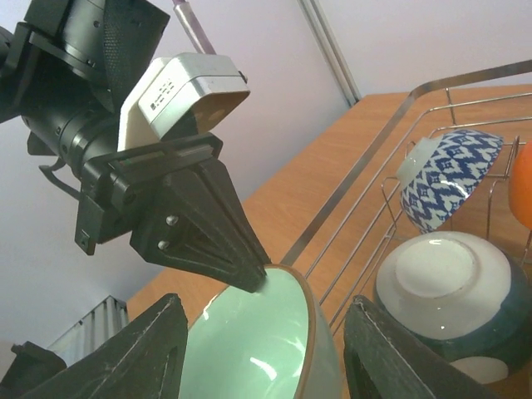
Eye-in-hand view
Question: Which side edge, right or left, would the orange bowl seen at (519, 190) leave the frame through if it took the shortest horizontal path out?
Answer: Right.

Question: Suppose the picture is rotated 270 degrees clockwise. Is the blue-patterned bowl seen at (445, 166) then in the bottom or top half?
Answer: Top.

